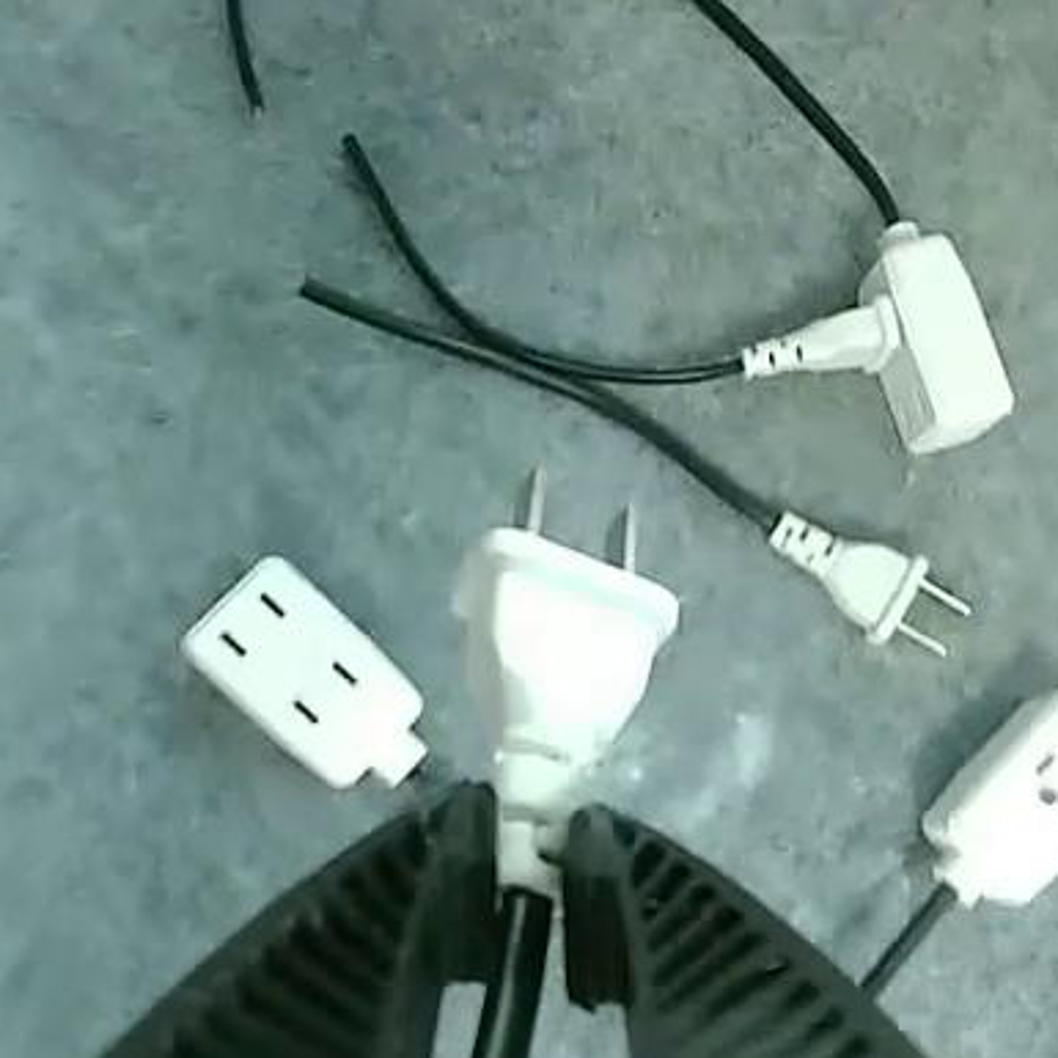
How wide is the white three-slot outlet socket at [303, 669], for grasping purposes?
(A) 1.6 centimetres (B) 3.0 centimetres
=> (B)
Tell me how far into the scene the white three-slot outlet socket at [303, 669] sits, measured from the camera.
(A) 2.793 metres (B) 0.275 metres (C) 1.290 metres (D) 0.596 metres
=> (B)
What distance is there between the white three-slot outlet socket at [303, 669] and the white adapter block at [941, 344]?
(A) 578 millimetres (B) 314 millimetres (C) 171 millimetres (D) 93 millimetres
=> (C)
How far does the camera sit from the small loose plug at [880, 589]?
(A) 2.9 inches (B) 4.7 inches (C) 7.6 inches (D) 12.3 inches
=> (D)
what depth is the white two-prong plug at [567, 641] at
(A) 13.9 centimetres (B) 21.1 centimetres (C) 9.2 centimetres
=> (A)
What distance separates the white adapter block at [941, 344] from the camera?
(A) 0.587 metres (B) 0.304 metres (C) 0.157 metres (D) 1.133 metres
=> (B)
